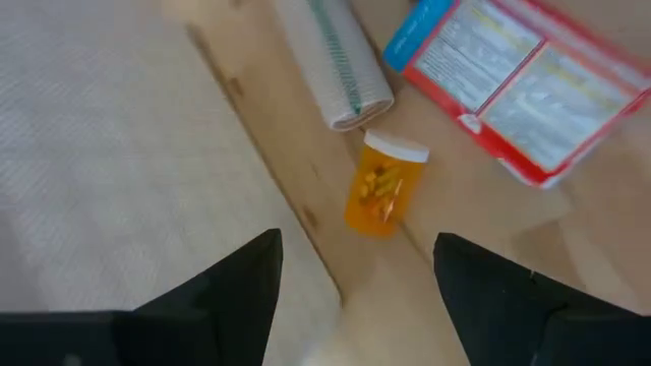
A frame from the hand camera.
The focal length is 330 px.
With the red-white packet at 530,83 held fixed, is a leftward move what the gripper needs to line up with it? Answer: No.
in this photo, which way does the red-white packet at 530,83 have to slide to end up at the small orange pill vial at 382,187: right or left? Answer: Left.
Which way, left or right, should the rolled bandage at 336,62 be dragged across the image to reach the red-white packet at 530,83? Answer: Right.
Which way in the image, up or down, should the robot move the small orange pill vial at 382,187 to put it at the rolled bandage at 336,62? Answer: Up.
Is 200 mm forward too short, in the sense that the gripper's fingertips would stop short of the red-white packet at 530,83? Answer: No.
